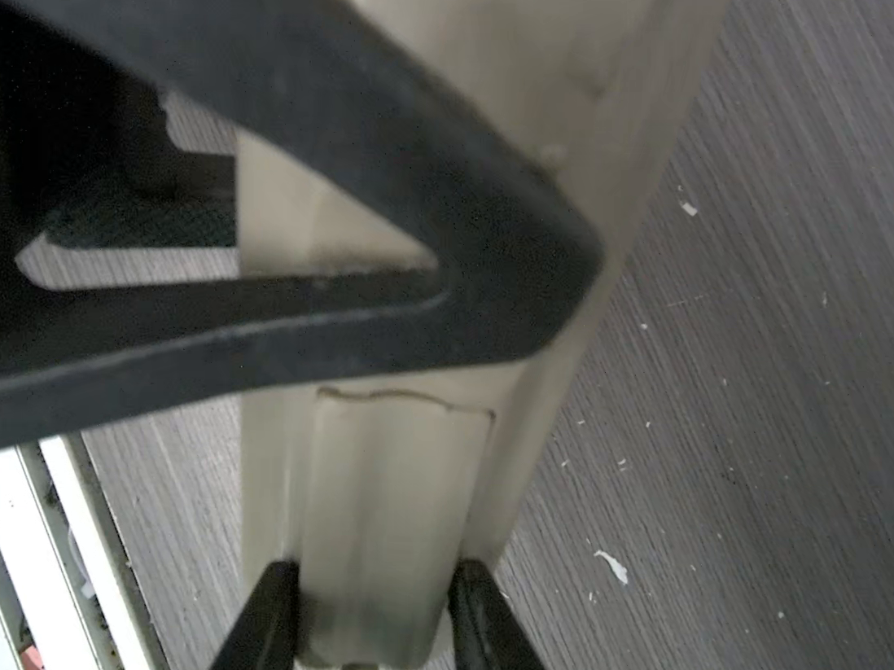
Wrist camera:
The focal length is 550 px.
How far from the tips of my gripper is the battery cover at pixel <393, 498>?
27 mm.
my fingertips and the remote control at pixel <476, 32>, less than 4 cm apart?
No.
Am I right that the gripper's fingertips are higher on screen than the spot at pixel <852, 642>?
Yes.
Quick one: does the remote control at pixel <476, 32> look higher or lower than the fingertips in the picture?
Higher.
